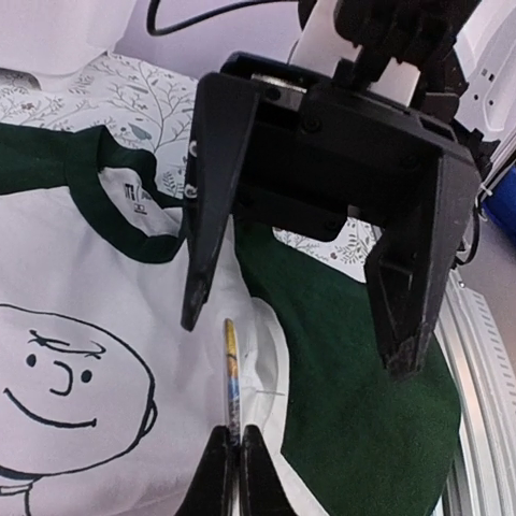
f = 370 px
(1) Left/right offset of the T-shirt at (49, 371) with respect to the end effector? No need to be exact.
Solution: left: 4 in
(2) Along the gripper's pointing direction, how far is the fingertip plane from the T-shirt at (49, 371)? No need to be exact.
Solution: 2 in
